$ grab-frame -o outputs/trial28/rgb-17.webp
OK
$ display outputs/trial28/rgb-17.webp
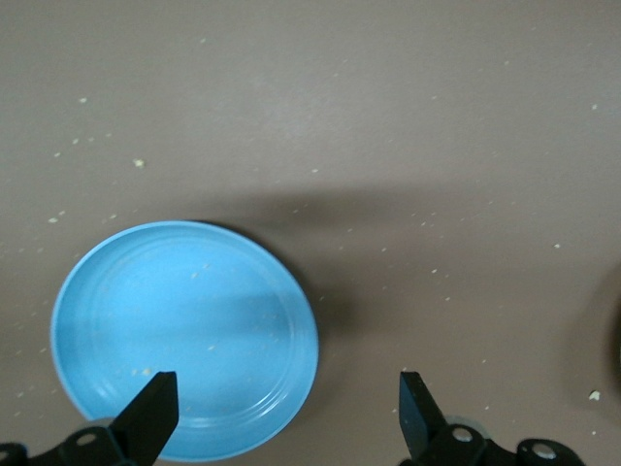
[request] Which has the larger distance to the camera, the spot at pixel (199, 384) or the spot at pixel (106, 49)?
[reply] Probably the spot at pixel (199, 384).
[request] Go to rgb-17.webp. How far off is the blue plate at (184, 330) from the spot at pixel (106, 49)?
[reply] Roughly 21.6cm in a straight line.
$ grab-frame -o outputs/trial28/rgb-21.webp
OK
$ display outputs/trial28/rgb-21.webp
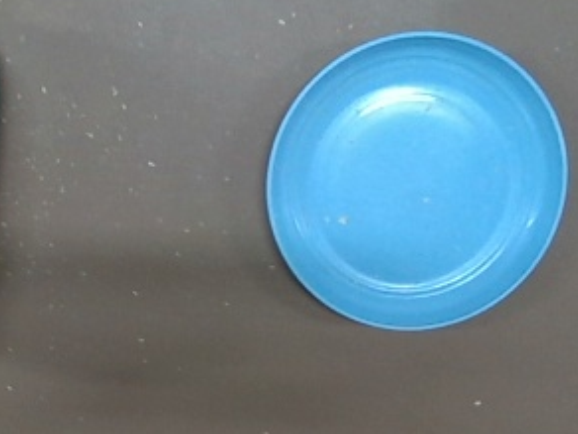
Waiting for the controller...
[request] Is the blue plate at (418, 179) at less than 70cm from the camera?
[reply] Yep
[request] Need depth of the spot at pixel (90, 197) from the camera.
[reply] Estimated at 53.5cm.
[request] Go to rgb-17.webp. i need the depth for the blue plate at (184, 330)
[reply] About 30.1cm.
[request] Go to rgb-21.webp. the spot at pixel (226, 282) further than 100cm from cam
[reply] Nope
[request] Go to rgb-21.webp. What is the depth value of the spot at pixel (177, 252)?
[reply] Approximately 54.5cm.
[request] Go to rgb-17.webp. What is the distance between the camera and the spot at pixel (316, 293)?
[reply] Depth: 30.7cm.
